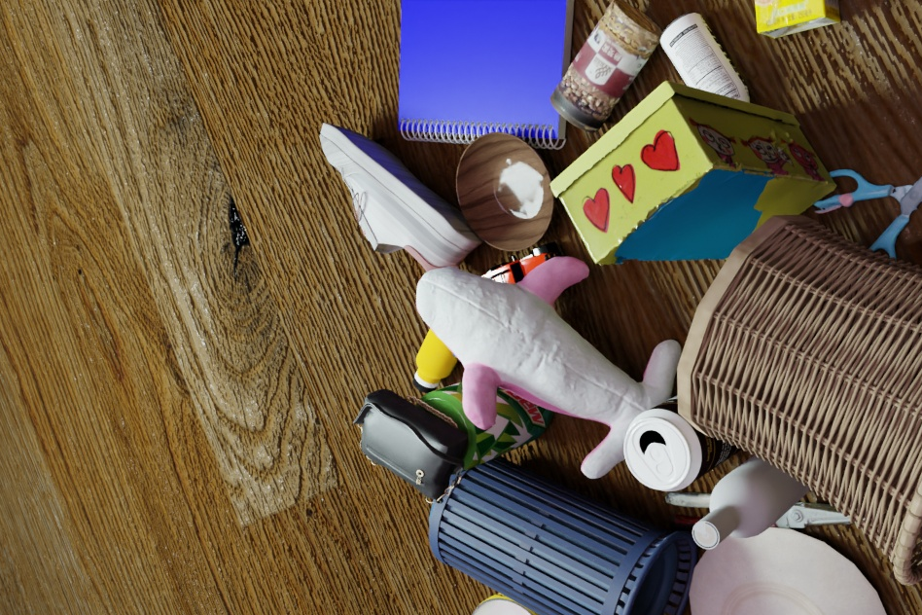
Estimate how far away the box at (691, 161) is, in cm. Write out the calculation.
Edge pixels: (583, 244), (796, 119)
Actual size ≈ 19.0 cm
Apparent size = √((796 - 583)² + (244 - 119)²) = 247 px
Focal length ≈ 890 px
Distance = focal length × actual size / apparent size = 890 × 19.0 / 247 = 68.5 cm
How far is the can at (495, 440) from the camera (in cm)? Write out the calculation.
Edge pixels: (463, 457), (554, 416)
Actual size ≈ 10.1 cm
Apparent size = √((554 - 463)² + (457 - 416)²) = 100 px
Distance = focal length × actual size / apparent size = 890 × 10.1 / 100 = 89.9 cm
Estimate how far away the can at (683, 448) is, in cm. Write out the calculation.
Edge pixels: (636, 416), (707, 472)
Actual size ≈ 8.0 cm
Apparent size = √((707 - 636)² + (472 - 416)²) = 90 px
Distance = focal length × actual size / apparent size = 890 × 8.0 / 90 = 79.1 cm
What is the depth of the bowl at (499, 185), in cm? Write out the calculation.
Edge pixels: (504, 133), (504, 251)
Actual size ≈ 11.9 cm
Apparent size = 251 - 133 = 118 px
Distance = focal length × actual size / apparent size = 890 × 11.9 / 118 = 89.8 cm
